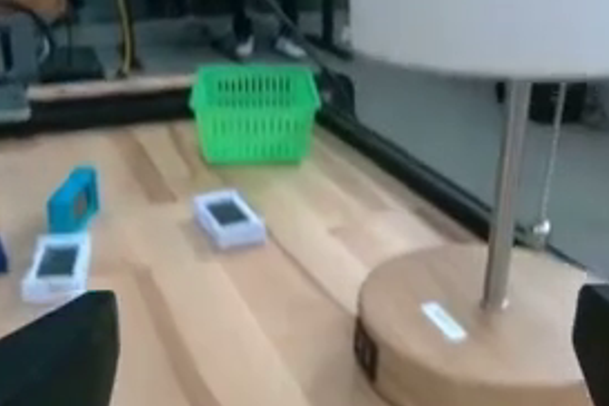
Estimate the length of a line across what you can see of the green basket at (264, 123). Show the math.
Actual size ≈ 10.2 cm
Opposite edges: (195, 114), (313, 114)
Size in the image = 313 − 195 = 118 px
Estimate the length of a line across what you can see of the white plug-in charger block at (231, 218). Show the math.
Actual size ≈ 4.3 cm
Opposite edges: (199, 224), (258, 214)
Size in the image = √((258 − 199)² + (224 − 214)²) = 60 px
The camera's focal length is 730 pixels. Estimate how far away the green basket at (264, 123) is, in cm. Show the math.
Distance from the camera = focal length × actual size / size in the image = 730 × 10.2 / 118 = 63.1 cm
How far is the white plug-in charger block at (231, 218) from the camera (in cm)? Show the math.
Distance from the camera = focal length × actual size / size in the image = 730 × 4.3 / 60 = 52.3 cm
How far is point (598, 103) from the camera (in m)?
3.505
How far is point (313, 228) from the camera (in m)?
0.534
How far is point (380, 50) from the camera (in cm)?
28.7
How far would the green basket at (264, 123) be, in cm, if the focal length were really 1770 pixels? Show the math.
Distance from the camera = focal length × actual size / size in the image = 1770 × 10.2 / 118 = 153.0 cm
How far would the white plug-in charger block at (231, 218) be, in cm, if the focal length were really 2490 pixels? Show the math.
Distance from the camera = focal length × actual size / size in the image = 2490 × 4.3 / 60 = 178.4 cm
